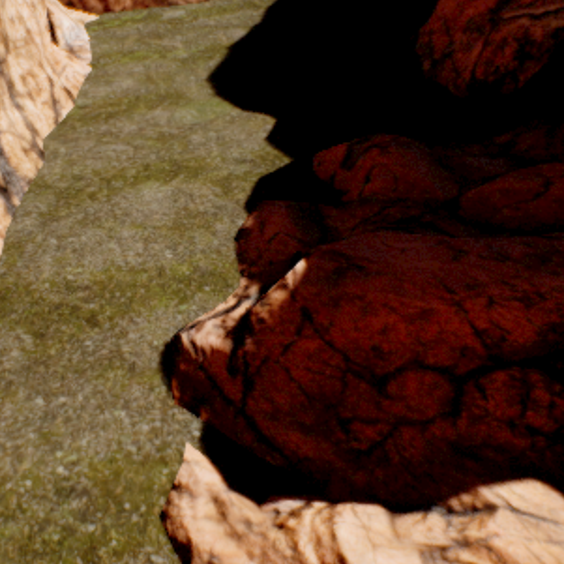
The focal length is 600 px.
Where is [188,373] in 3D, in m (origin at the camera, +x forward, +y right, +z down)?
(6.99, -1.13, 1.05)

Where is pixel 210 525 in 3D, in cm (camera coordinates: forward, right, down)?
(576, -71, 225)

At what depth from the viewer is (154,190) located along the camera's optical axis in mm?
10168

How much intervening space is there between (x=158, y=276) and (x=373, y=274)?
126 inches

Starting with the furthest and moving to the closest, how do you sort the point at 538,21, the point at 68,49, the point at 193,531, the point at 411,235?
the point at 68,49 → the point at 538,21 → the point at 411,235 → the point at 193,531

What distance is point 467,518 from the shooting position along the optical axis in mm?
6003

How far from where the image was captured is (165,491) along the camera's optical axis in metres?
6.10

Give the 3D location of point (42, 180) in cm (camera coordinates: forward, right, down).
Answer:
(1024, -439, -185)

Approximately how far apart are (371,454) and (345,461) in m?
0.27

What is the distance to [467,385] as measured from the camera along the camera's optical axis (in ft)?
21.9

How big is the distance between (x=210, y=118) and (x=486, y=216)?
6.12 m

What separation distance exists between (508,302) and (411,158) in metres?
3.71

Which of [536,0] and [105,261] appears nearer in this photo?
[105,261]

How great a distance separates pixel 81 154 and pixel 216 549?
798 cm

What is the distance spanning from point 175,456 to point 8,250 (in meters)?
4.51

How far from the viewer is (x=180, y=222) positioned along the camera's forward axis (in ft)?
31.2

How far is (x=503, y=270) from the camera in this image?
272 inches

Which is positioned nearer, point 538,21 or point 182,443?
point 182,443

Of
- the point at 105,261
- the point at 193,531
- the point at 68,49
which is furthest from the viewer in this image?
the point at 68,49

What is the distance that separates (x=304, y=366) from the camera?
672 centimetres

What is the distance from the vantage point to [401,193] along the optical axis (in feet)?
30.3

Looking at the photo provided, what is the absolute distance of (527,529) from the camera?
5.91m

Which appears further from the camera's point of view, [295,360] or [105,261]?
[105,261]
